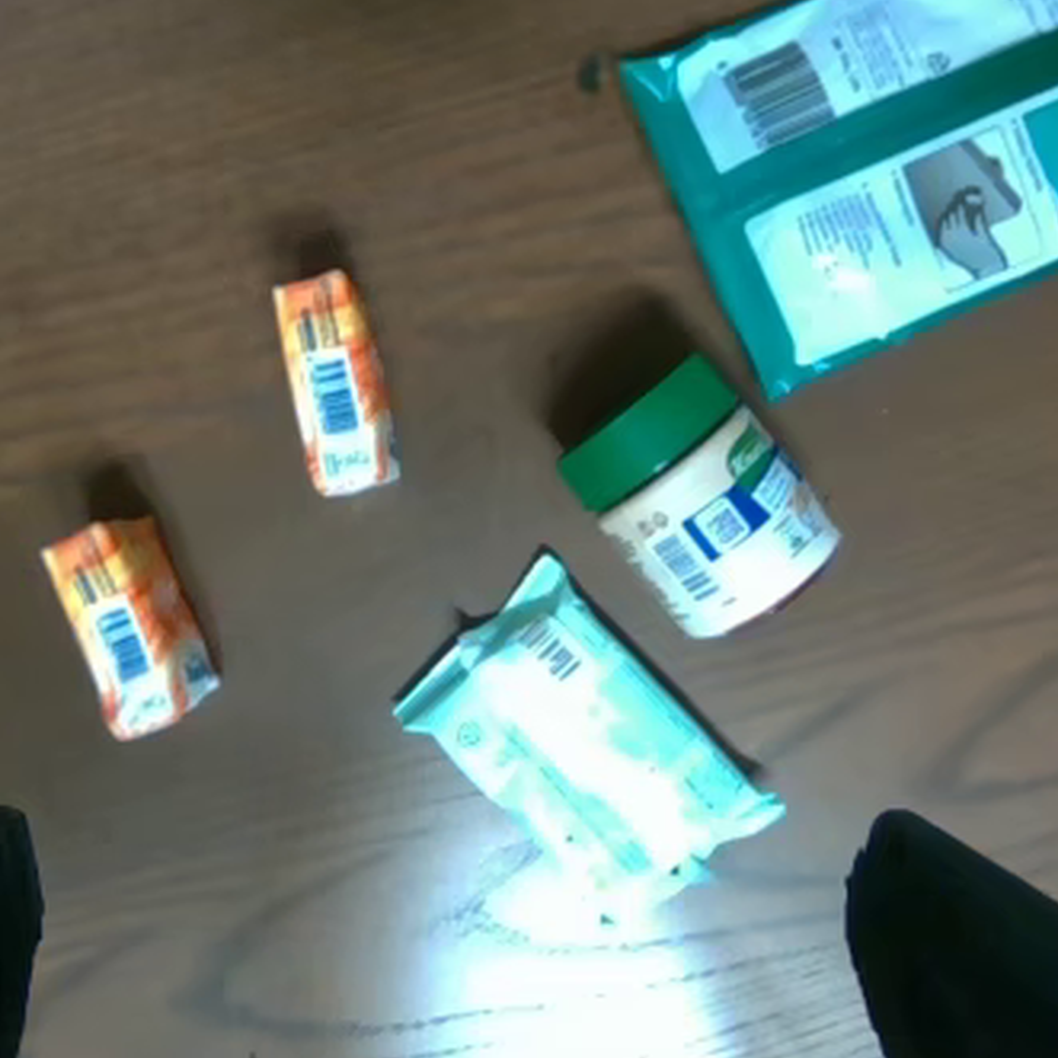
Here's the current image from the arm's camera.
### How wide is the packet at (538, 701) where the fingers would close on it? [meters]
0.072

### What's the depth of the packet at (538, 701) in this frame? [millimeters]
391

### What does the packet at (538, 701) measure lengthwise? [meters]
0.125

